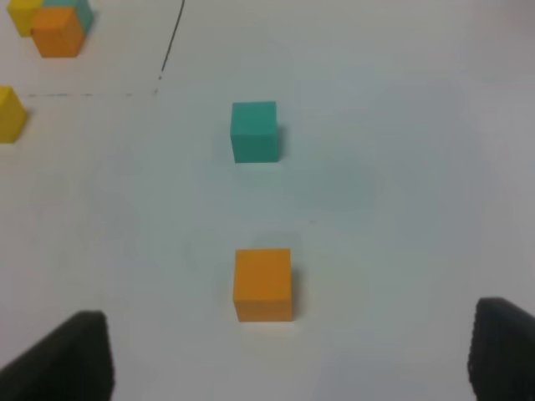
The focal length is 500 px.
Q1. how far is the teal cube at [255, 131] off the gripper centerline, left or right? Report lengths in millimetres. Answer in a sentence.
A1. To be in line with the teal cube at [255, 131], the fingertips should slide 13 mm to the left.

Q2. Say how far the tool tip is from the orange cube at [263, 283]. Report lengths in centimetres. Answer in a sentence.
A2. From the end effector fingertips to the orange cube at [263, 283] it is 23.1 cm.

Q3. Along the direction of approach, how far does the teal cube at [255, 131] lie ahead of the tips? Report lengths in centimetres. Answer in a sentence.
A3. The teal cube at [255, 131] lies ahead of the gripper tips, along the gripper axis, by 33.3 cm.

